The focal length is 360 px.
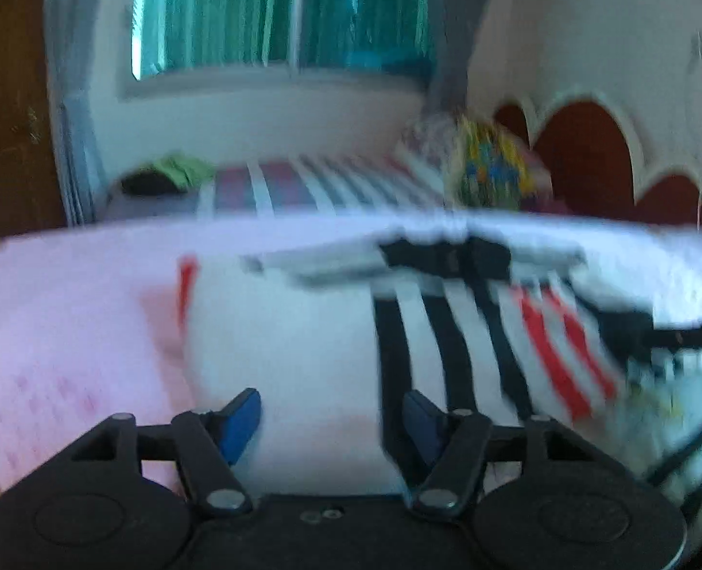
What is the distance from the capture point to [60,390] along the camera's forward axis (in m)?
0.16

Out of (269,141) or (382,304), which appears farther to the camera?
(269,141)

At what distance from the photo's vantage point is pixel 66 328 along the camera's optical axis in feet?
0.66

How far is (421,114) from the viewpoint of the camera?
1739mm

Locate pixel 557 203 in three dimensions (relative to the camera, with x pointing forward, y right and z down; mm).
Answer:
(1359, 893, -364)

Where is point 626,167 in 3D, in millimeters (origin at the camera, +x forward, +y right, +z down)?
(1072, 1096, -489)

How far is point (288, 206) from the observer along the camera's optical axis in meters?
1.12

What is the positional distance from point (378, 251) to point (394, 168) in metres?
1.39

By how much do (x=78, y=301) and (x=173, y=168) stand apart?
111.3 centimetres

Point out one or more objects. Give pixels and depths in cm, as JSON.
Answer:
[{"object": "striped shirt", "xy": [293, 330], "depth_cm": 21.4}, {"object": "striped garment", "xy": [322, 339], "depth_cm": 21.2}, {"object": "bed", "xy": [52, 320], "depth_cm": 20.5}]

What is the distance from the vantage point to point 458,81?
5.342 ft

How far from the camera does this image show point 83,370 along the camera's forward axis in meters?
0.18

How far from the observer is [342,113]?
1.62 meters

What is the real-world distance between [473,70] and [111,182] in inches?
74.52

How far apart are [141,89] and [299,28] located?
773mm

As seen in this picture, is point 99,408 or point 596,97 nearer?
point 99,408

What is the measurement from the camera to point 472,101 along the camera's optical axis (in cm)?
172.6

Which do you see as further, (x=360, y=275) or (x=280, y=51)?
(x=280, y=51)
